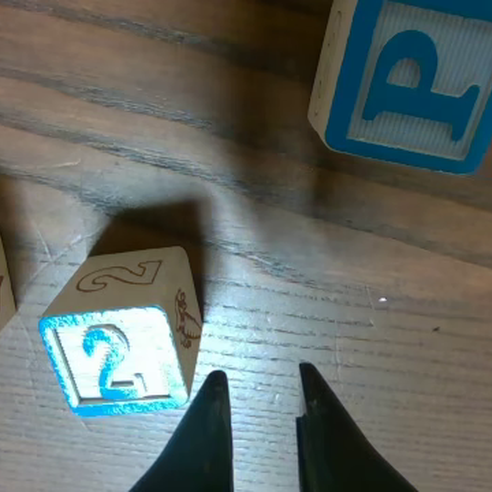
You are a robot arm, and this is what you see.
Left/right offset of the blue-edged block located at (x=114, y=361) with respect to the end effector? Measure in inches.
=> Left 1.2 inches
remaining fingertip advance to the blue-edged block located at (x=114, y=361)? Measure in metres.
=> 0.008 metres
